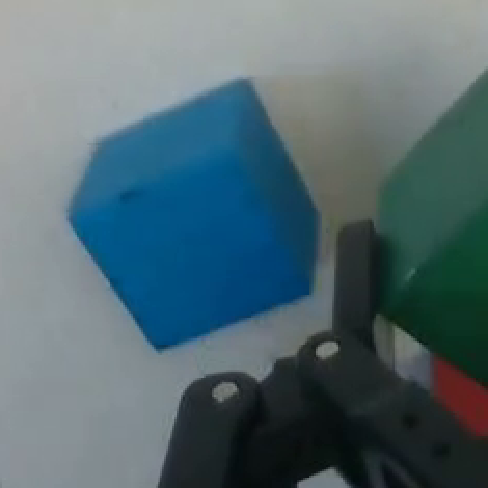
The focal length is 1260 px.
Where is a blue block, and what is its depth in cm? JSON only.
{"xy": [194, 212], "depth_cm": 33.1}
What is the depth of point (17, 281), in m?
0.402
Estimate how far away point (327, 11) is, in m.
0.350
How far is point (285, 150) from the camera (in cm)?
37.1
